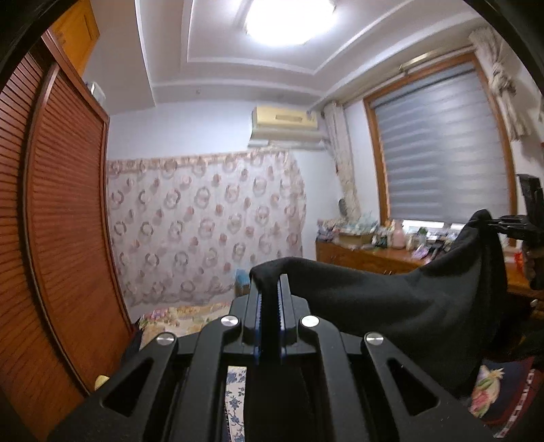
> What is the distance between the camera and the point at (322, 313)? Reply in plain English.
Somewhere near 0.15 m.
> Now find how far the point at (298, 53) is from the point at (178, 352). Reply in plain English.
2.16 m or so.
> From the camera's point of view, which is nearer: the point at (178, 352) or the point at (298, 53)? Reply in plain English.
The point at (178, 352), by the look of it.
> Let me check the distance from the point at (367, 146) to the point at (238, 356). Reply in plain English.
I'd say 2.47 m.
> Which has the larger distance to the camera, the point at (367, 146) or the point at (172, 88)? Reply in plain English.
The point at (367, 146) is deeper.
